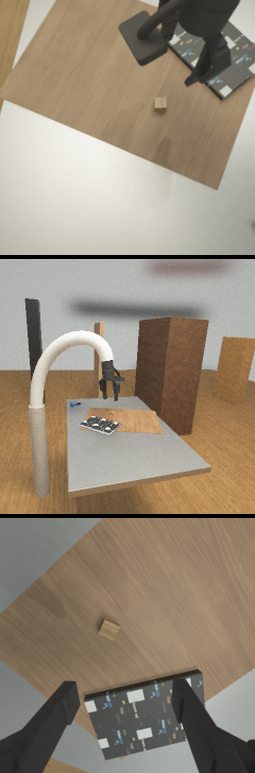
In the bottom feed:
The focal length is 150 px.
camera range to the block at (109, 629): 0.182 m.
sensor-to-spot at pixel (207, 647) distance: 0.213 m.
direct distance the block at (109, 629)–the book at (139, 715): 0.138 m.
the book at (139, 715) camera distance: 0.224 m.
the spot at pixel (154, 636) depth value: 0.205 m.
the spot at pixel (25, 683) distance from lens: 0.218 m.
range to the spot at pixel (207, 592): 0.191 m.
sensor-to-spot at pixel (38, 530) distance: 0.167 m.
